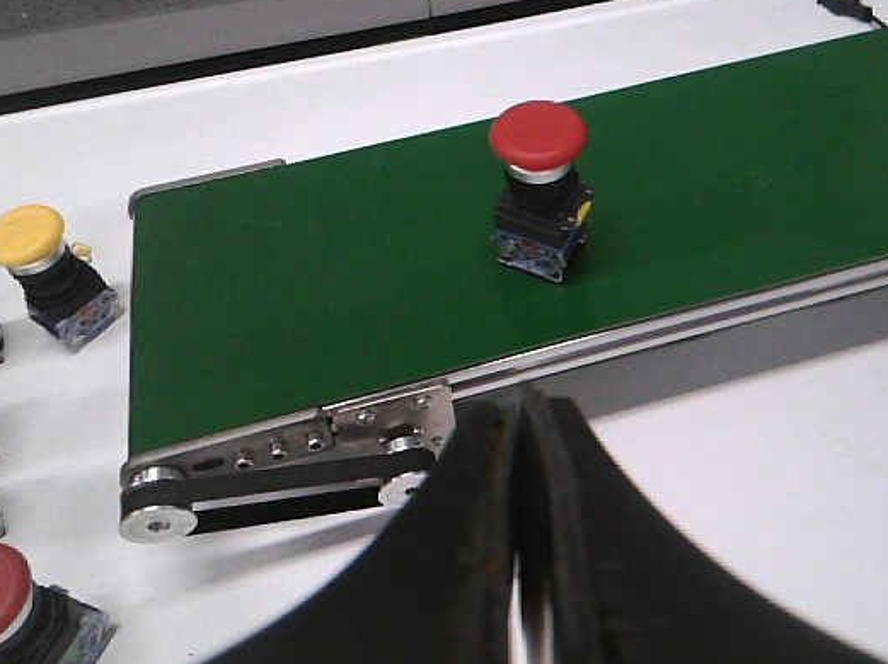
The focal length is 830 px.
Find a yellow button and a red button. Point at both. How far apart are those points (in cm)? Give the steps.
Yellow button: pixel (23, 237), depth ~ 40.1 cm
Red button: pixel (537, 135), depth ~ 31.8 cm
Gap in the image plane ~ 24.5 cm
Depth gap = 40.1 - 31.8 = 8.3 cm
Distance = sqrt(gap in the image plane**2 + depth gap**2) = sqrt(24.5**2 + 8.3**2) = 25.9 cm
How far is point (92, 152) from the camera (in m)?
0.547
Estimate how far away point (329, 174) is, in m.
0.425
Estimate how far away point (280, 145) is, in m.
0.543
